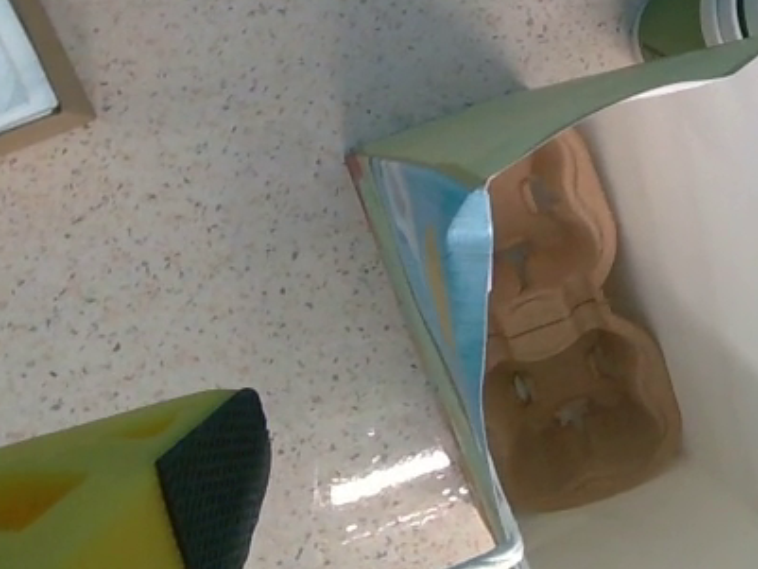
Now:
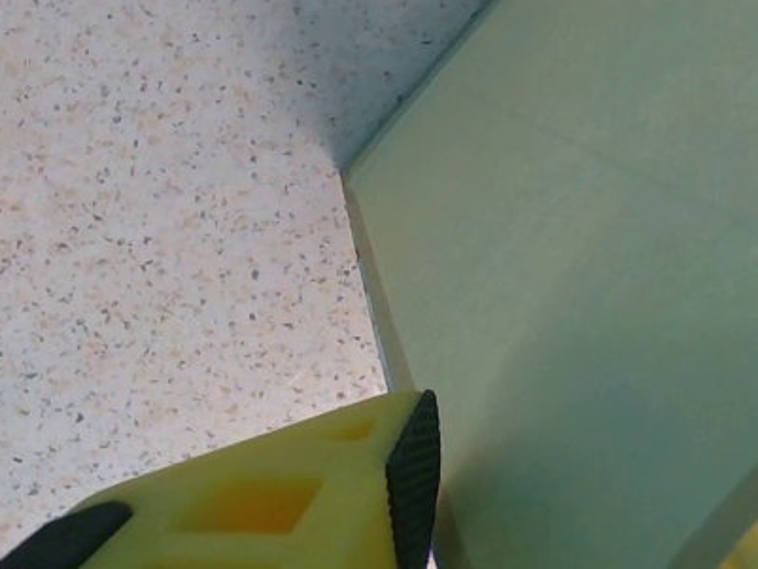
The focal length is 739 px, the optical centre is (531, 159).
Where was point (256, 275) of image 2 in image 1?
[295, 256]
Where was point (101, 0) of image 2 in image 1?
[241, 19]
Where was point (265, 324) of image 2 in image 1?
[291, 300]
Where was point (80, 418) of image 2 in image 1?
[117, 348]
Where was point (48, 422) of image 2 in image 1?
[89, 345]
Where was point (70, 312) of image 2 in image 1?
[140, 253]
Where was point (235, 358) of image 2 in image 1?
[259, 324]
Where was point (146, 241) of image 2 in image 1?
[218, 208]
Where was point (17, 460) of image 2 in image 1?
[53, 374]
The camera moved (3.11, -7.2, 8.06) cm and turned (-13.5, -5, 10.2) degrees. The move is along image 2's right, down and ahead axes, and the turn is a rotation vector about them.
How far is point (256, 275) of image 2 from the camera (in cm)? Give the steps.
Match in image 1: (295, 256)
Lens distortion: small
Without the rotation = (295, 256) rotated by (13.5, 5, -10.2) degrees = (371, 115)
Shift in y = 115 - 275 = -160 px
Pixels from centre = 115 - 159 = -44 px
Depth = (focal length * move down - pixels from centre * move ahead) / shift = (739 * (-7.2) - (-44) * 8.06) / (-160) = (-5320.8 - (-354.64)) / (-160) = -4966.16 / (-160) = 31.0 cm
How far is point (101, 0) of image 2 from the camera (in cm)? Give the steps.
Match in image 1: (241, 19)
Lens distortion: small
Without the rotation = (241, 19) rotated by (13.5, 5, -10.2) degrees = (260, -113)
Shift in x = 260 - 101 = 159 px
Pixels from centre = 260 - 531 = -271 px
Depth = (focal length * move right - pixels from centre * move ahead) / shift = (739 * 3.11 - (-271) * 8.06) / 159 = (2298.29 - (-2184.26)) / 159 = 4482.55 / 159 = 28.2 cm
